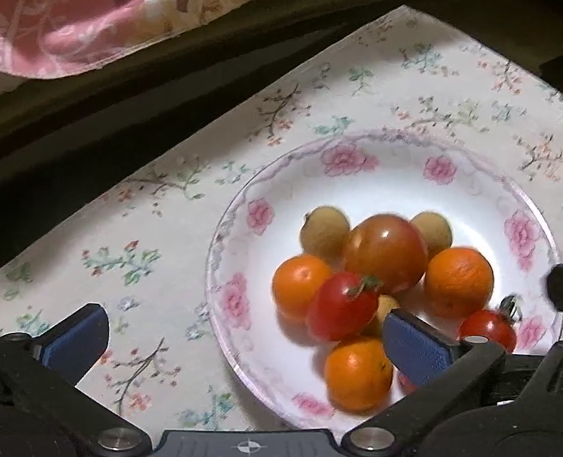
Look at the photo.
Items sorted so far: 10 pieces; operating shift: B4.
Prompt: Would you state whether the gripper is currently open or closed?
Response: The gripper is open.

Prompt: Find the depth of the large tomato at 387,251. Measure in inches.
Response: 7.7 inches

Prompt: Quick one: depth of point 260,17 (inches)?
Response: 12.1 inches

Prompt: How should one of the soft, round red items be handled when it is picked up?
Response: Gently, with a light grip.

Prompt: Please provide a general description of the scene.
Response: A decorated dish holding assorted round produce in red, orange and brown tones rests on a pale cloth with a floral print. The dish is white with pink flowers around its rim. Parts of a dark gripper with blue pads are visible along the lower edge, and a pink patterned fabric appears in the upper left corner.

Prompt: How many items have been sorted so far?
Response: So far, 10 pieces have been sorted.

